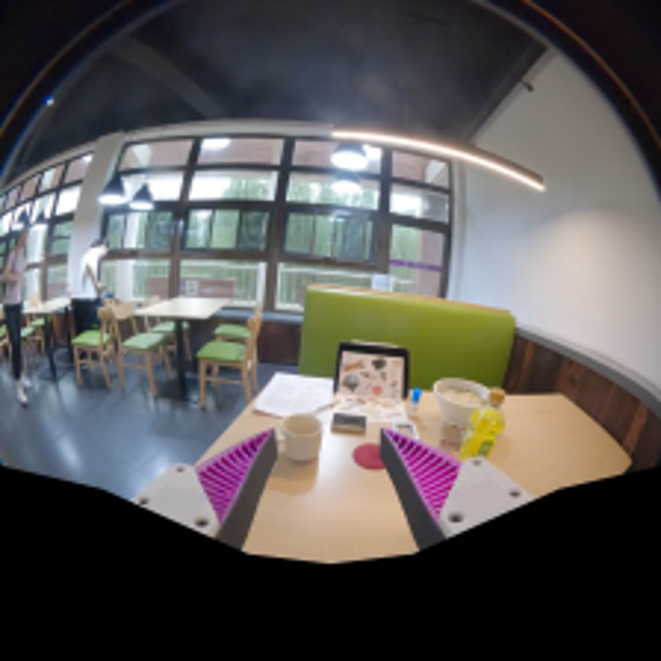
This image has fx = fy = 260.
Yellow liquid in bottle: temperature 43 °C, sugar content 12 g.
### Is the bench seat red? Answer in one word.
No

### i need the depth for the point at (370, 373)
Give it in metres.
0.85

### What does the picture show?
A fisheye view of a gripper over a table in a cafe-like room with large windows and green seating.

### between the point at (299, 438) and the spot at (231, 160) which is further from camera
spot at (231, 160)

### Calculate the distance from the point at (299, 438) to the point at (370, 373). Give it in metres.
0.44

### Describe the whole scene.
A two-fingered gripper with purple ribbed pads reaches over a pale wooden table holding a mug, a bowl, papers, a bottle of yellow liquid and a sticker-covered device. Behind it are a green bench seat, more tables and chairs with green seats, and large dark-framed windows. Two people stand at the left side of the room.

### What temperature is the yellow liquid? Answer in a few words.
43 °C

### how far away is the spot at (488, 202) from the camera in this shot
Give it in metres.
2.00

